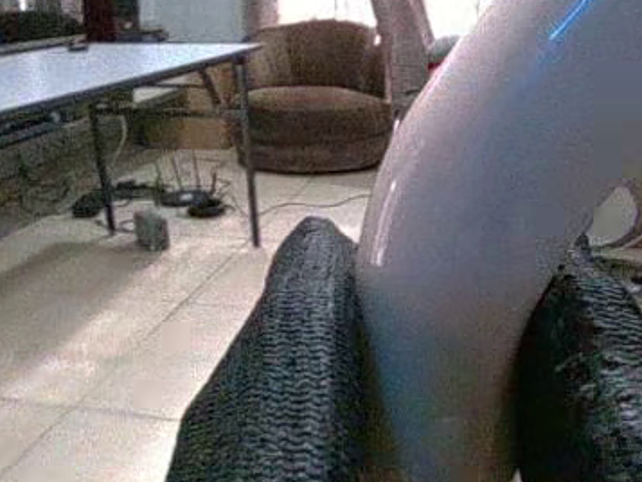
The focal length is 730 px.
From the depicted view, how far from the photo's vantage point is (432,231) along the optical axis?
7.1 cm

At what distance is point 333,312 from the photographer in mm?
81

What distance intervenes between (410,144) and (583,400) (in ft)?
0.098

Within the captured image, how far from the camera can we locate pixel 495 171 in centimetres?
6.8

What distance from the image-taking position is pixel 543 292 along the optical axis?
0.078 meters

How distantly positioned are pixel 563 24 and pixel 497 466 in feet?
0.157

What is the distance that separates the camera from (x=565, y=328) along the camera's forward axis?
0.242 feet

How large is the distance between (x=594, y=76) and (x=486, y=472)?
1.72 inches

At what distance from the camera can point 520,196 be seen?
0.068 meters

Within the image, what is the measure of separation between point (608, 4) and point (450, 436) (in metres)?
0.046

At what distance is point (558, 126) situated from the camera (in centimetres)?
6.6

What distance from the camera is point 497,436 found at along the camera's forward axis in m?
0.079

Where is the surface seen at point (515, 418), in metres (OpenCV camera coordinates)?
(0.021, 0.019, 0.078)

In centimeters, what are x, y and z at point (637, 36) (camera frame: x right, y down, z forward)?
(2.9, -1.8, 6.3)

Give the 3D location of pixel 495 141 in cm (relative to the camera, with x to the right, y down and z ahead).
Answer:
(1.7, -0.9, 6.8)

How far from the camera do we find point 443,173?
0.071 m
